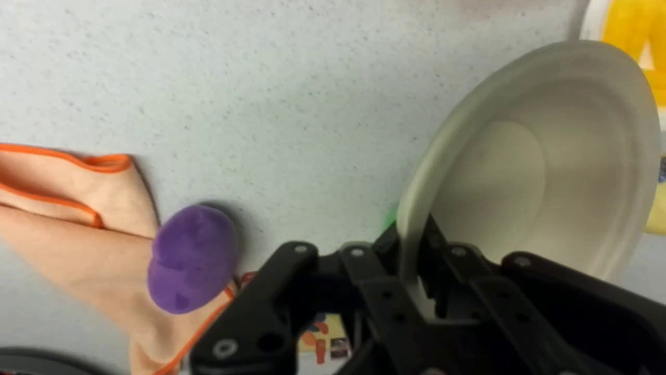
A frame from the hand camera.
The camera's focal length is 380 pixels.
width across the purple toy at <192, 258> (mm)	68
